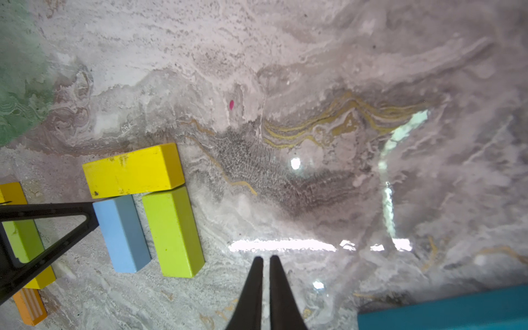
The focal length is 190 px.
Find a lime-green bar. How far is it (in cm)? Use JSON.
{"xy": [167, 205], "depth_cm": 12.7}
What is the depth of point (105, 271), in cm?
19.5
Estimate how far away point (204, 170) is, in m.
0.130
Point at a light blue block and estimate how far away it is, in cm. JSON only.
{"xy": [116, 212], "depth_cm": 14.7}
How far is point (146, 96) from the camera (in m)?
0.135
